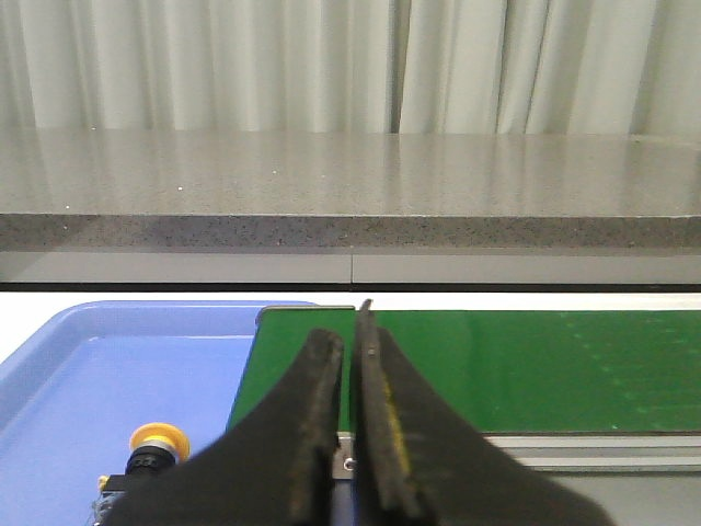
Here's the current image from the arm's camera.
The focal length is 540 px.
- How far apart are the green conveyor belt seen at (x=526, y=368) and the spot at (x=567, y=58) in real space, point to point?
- 93.5 centimeters
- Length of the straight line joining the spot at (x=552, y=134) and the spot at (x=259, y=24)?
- 65.6 centimeters
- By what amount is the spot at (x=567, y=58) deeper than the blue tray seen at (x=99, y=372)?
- 64.0 centimeters
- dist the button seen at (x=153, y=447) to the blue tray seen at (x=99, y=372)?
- 16.2 centimeters
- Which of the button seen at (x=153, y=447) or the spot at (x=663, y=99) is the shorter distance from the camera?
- The button seen at (x=153, y=447)
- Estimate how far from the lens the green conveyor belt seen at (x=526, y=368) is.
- 36.4 centimeters
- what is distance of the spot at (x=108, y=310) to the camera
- 52.2 centimeters
